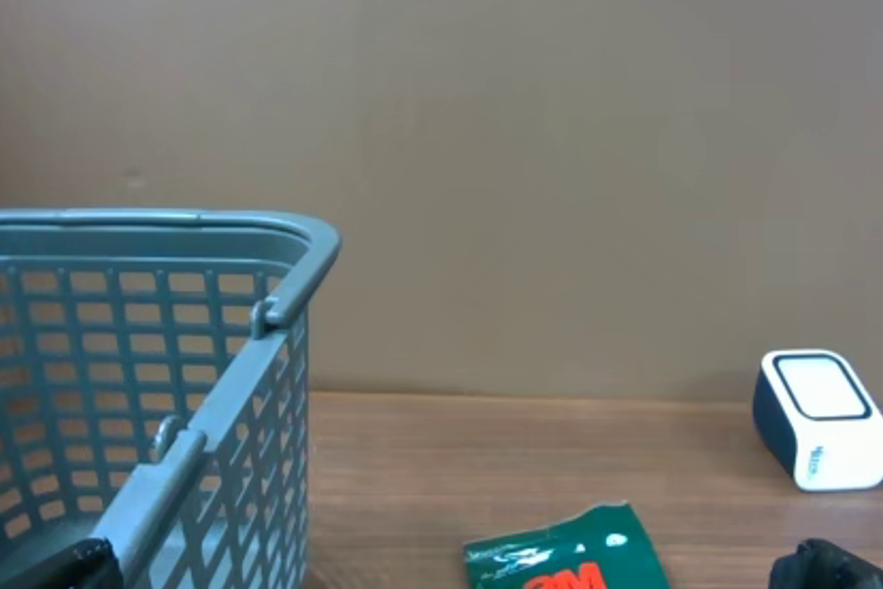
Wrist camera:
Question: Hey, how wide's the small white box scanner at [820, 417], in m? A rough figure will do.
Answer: 0.10 meters

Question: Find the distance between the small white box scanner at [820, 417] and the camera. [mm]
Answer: 625 millimeters

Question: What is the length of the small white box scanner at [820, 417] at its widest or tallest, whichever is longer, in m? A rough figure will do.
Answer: 0.14 meters

